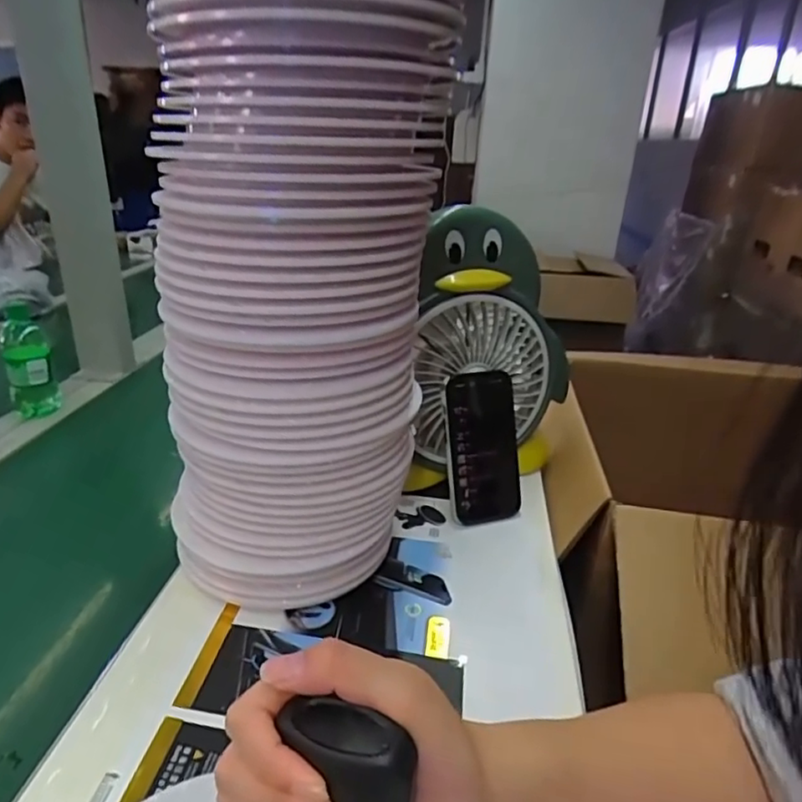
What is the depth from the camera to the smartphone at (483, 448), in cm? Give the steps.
Opposite edges: (475, 372), (486, 523)
Physical size parallel to the image plane ≈ 15.5 cm
Apparent size = √((486 - 475)² + (523 - 372)²) = 151 px
Focal length ≈ 590 px
Distance from the camera = focal length · physical size / apparent size = 590 · 15.5 / 151 = 60.6 cm
